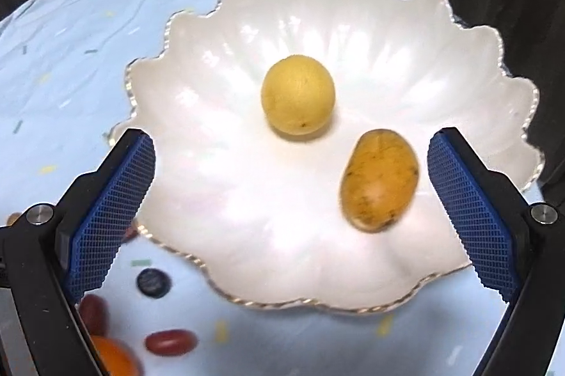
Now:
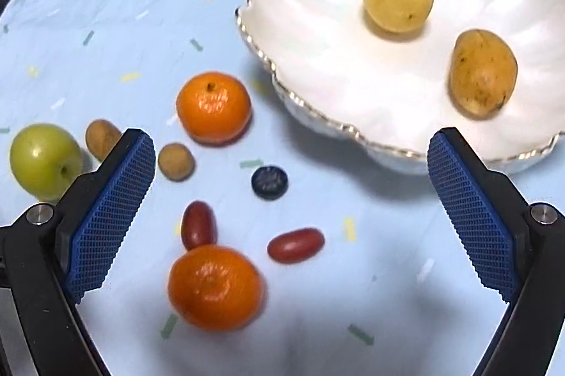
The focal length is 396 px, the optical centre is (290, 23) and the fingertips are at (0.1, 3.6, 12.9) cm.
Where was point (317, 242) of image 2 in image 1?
[189, 343]
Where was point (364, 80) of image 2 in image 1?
[253, 185]
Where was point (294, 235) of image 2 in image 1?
[168, 334]
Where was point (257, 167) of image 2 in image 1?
[143, 269]
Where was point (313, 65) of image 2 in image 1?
[202, 169]
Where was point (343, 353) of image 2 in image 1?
out of view
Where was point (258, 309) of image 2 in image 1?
out of view
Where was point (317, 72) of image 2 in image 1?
[203, 177]
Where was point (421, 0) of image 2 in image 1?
[316, 107]
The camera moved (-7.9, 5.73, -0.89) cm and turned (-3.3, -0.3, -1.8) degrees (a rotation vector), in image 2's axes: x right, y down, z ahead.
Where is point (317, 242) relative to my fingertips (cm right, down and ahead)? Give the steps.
In image 1: (189, 343)
Lens distortion: too large to triangulate
Depth ≈ 18.4 cm
Right of the camera ≈ 1.4 cm
Down from the camera ≈ 11.5 cm
Offset = (right, down, depth) − fingertips = (1.4, 11.5, 18.4) − (0.1, 3.6, 12.9) = (1.3, 7.9, 5.5) cm
Is that point where the fingertips would close? no
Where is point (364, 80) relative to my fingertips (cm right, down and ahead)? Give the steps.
In image 1: (253, 185)
Lens distortion: small
Corrected for the turn = (253, 185) rotated by (3.3, 0.3, 1.8) degrees = (251, 158)
Disparity in x = 251 − 364 = -113 px
Pixels from centre = 251 − 290 = -39 px
Depth = (focal length × move right − pixels from centre × move ahead) / disparity = (396 × (-7.9) − (-39) × (-0.89)) / (-113) = (-3128.4 − 34.71) / (-113) = -3163.11 / (-113) = 28.0 cm
Right of the camera = (x − centre x) × depth / focal length = (364 − 290) × 28.0 / 396 = 5.2 cm
Down from the camera = (y − centre y) × depth / focal length = (80 − 23) × 28.0 / 396 = 4.0 cm
Offset = (right, down, depth) − fingertips = (5.2, 4.0, 28.0) − (0.1, 3.6, 12.9) = (5.1, 0.4, 15.1) cm
Is that point where the fingertips would close? no
